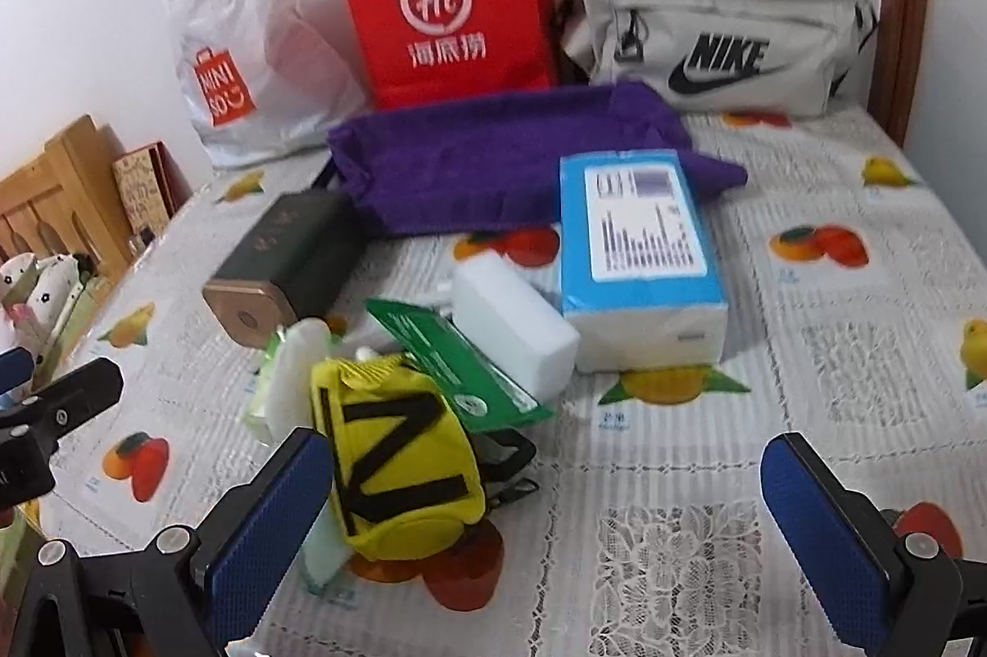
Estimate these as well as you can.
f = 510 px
Operator: Going from the bottom of the image toward the top, which do you get to later: the yellow pouch or the white sponge block located at (512, 325)?
Robot: The white sponge block.
Operator: Trimming the picture strip by strip from its top, does the yellow pouch survive longer than the white sponge block located at (512, 325)?
Robot: Yes.
